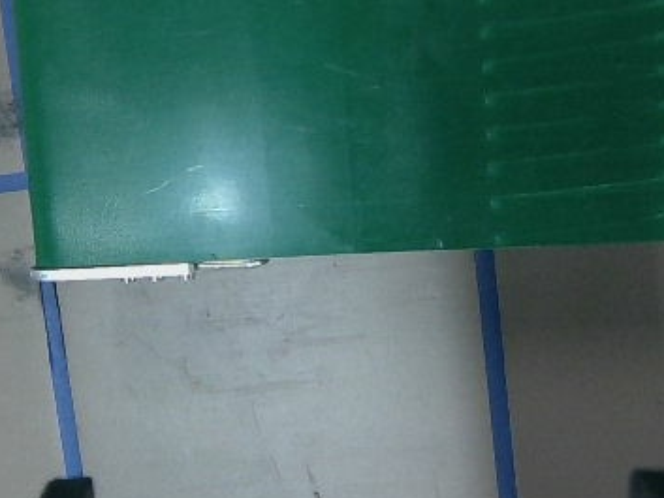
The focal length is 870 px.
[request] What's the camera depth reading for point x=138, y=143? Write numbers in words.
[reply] Sixteen inches.
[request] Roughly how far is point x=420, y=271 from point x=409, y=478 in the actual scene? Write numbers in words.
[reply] Five inches.
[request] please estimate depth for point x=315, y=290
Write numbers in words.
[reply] Nineteen inches.
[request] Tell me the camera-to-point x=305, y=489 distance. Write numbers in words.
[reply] Nineteen inches.
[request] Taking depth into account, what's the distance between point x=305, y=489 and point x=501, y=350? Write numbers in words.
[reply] Five inches.
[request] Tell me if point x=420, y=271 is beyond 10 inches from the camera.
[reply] Yes.
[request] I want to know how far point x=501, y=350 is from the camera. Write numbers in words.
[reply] Nineteen inches.
